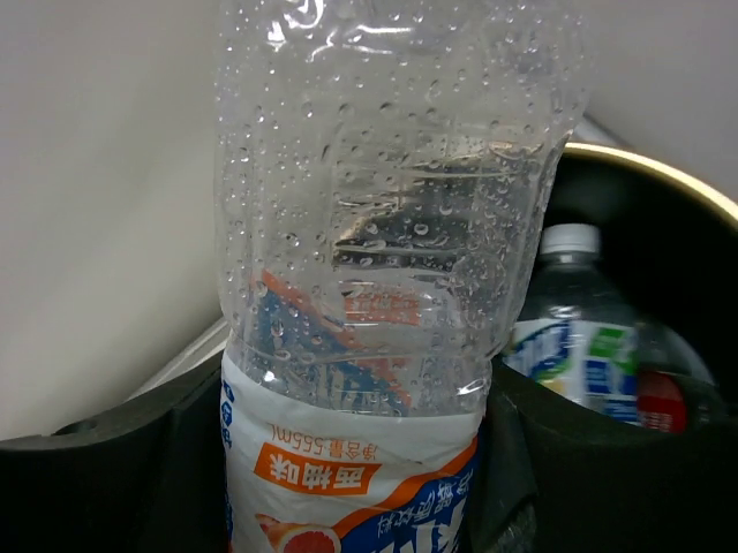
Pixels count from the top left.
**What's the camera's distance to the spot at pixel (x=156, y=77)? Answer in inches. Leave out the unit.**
16.4

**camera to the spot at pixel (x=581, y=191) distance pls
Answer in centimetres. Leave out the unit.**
21.7

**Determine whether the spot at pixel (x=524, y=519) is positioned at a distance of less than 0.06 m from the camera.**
No.

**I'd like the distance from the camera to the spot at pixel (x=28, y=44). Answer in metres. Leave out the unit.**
0.360

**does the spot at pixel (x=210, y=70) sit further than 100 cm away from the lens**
No.

